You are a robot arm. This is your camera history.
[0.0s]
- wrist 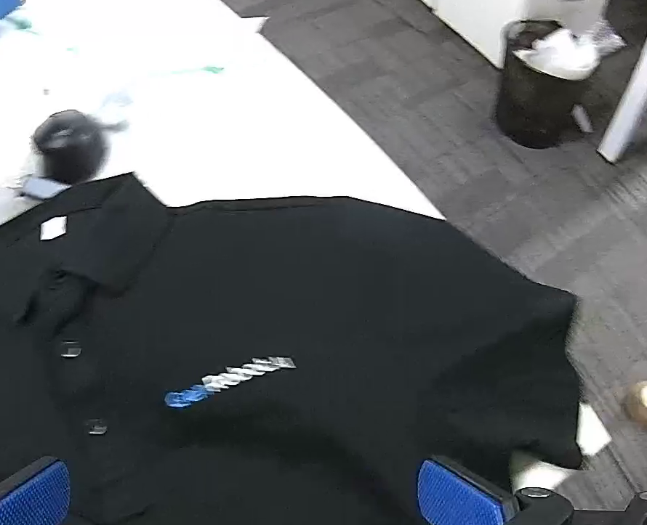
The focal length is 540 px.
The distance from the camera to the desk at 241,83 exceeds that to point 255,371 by 160 millimetres.
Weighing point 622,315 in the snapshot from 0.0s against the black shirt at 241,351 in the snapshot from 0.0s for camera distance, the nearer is the black shirt at 241,351 in the snapshot from 0.0s.
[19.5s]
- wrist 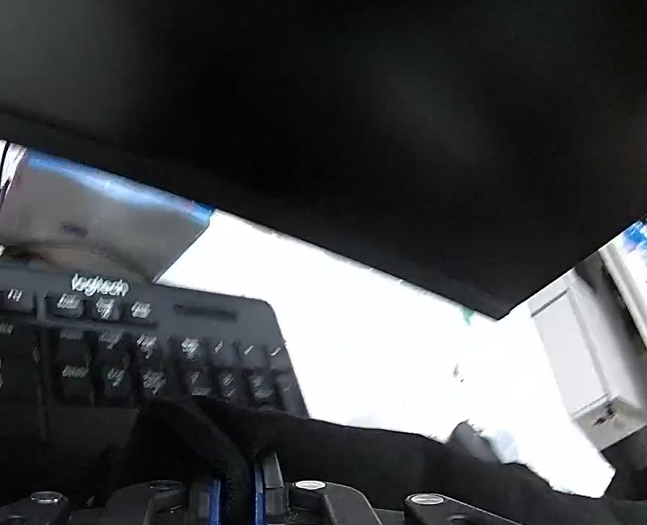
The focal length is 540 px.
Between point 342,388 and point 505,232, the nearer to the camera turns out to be point 505,232.
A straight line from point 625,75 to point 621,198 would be 60 millimetres long.
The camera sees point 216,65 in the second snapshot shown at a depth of 129 millimetres.
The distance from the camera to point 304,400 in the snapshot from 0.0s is 300 millimetres.
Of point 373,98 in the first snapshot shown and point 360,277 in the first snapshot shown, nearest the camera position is point 360,277 in the first snapshot shown.
